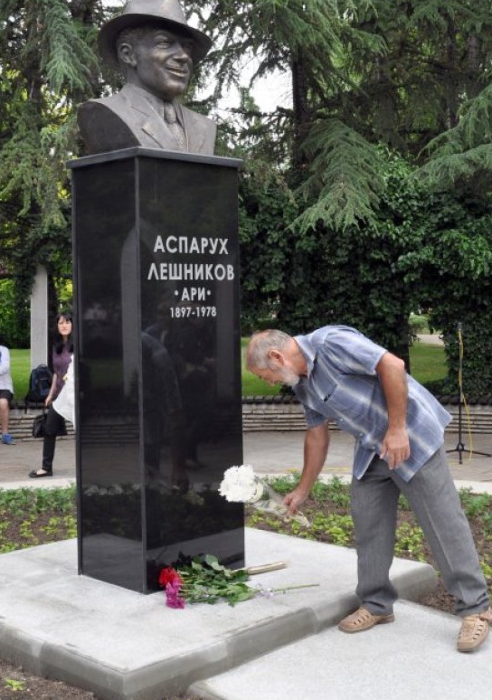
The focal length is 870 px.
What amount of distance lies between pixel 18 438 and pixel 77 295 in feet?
24.6

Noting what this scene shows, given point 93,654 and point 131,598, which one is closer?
point 93,654

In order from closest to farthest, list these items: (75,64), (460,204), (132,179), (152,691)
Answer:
(152,691) < (132,179) < (75,64) < (460,204)

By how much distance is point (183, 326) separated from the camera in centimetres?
452

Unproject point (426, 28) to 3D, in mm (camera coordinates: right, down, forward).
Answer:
(2844, -5068, 13715)

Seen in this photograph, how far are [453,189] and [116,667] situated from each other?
10.2m

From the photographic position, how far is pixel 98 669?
11.6 ft

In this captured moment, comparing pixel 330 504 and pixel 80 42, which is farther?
pixel 80 42

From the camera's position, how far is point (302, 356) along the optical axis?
12.5ft

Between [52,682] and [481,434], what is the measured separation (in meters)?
9.23

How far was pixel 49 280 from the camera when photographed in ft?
43.9

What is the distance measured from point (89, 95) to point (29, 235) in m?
2.57

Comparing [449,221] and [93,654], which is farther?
[449,221]

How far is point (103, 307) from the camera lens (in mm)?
4561

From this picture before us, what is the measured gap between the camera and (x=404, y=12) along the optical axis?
13678 mm

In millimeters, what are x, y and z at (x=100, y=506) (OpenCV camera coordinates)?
(-778, 841, 4680)

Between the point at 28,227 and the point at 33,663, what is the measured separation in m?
10.8

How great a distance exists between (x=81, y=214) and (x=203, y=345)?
96cm

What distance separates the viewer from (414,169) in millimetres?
12804

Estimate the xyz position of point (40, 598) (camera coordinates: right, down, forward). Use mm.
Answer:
(-1034, 1247, 4389)

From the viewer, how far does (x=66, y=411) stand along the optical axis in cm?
797

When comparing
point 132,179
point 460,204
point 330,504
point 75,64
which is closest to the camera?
point 132,179

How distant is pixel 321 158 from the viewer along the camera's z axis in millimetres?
11729
